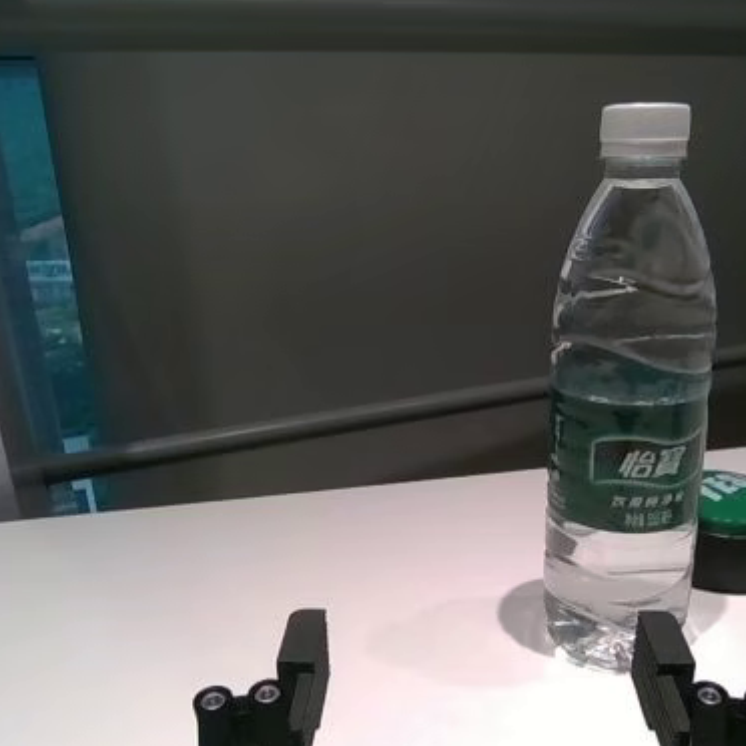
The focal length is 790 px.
Grasp planning: width of the bottle?
A) 58 millimeters
B) 38 millimeters

A

What's the physical length of the bottle?
A) 490 millimeters
B) 104 millimeters
C) 226 millimeters
D) 1062 millimeters

C

